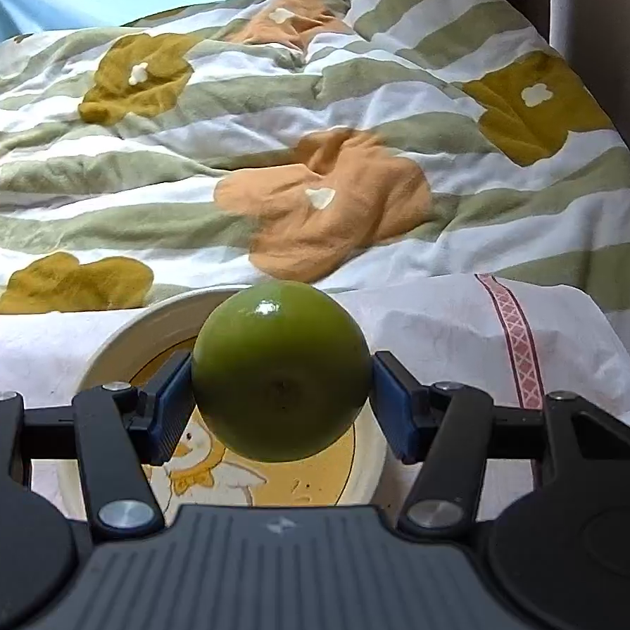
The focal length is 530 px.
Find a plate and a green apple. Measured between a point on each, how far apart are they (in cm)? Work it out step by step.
Plate: pixel (202, 474), depth ≈ 29.4 cm
Green apple: pixel (280, 359), depth ≈ 11.9 cm
Offset in the image plane ≈ 12.4 cm
Depth offset = 29.4 - 11.9 = 17.5 cm
Straight-line distance = sqrt(offset in the image plane^2 + depth offset^2) = sqrt(12.4^2 + 17.5^2) = 21.4 cm
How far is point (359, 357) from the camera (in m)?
0.125
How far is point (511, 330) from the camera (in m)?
0.314
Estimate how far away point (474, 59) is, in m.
0.834
